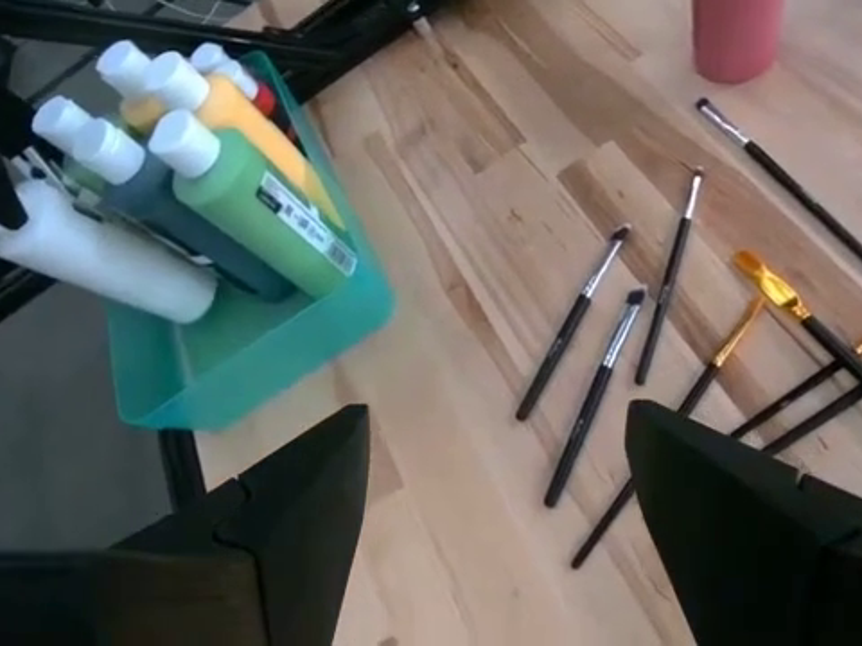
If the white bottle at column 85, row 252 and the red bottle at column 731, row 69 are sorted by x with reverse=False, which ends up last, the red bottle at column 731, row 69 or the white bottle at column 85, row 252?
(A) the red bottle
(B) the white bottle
(A)
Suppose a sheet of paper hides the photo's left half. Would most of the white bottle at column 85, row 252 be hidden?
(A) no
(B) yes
(B)
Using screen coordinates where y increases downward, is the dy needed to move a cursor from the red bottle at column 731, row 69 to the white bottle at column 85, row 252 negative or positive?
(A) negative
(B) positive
(B)
